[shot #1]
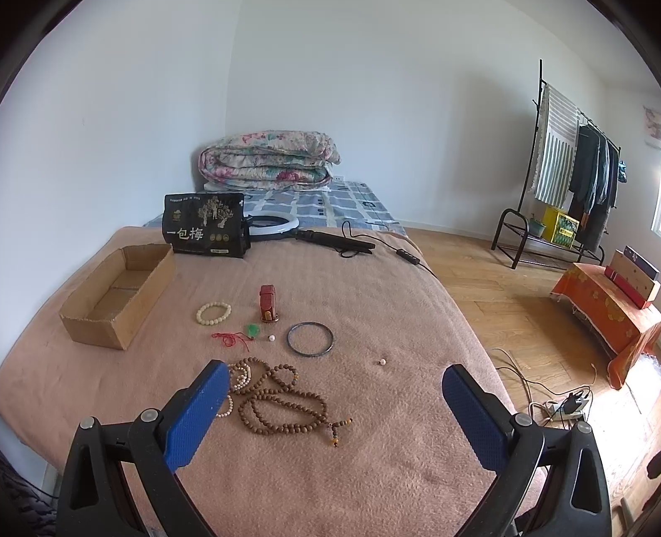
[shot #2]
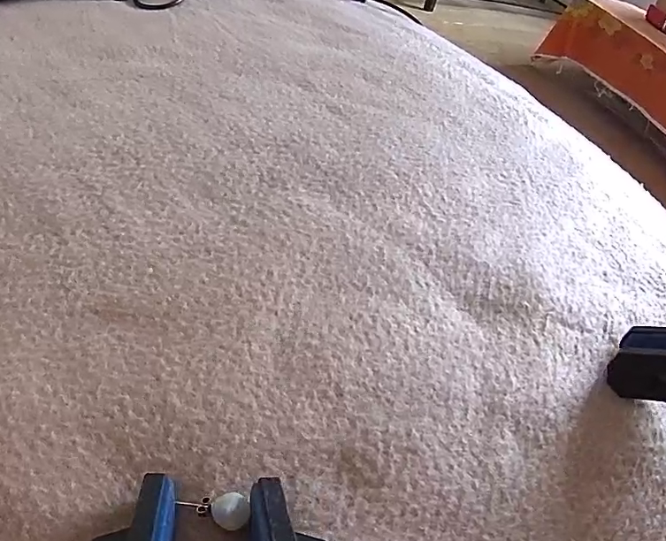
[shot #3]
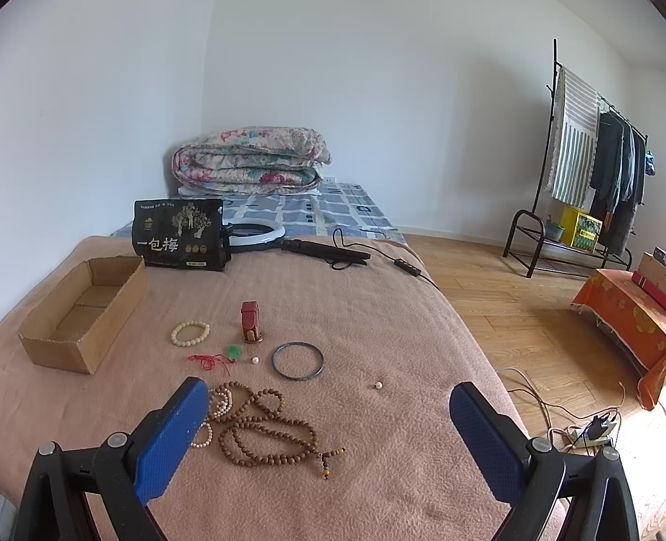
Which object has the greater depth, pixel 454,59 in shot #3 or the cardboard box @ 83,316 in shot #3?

pixel 454,59 in shot #3

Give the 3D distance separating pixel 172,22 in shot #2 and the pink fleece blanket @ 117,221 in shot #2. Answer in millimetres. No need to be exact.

196 millimeters

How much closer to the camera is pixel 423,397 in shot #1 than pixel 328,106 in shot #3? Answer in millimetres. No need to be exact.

1295 millimeters

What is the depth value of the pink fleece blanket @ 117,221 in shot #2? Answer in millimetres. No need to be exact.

169 millimeters

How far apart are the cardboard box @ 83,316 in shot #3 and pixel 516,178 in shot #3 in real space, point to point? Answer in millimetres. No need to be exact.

2495 millimeters

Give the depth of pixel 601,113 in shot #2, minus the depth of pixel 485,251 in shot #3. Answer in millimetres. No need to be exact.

-453 millimeters

